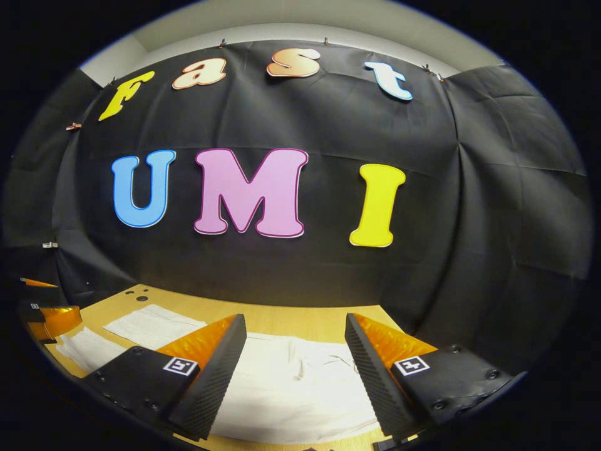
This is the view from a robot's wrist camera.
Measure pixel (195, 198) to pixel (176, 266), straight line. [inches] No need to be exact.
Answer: 11in
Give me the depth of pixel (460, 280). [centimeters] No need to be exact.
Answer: 56cm
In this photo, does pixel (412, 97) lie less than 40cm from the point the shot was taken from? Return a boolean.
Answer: False
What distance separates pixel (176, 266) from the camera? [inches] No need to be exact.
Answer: 23in
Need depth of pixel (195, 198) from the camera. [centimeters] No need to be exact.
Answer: 55cm
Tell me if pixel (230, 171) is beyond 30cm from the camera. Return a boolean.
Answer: True
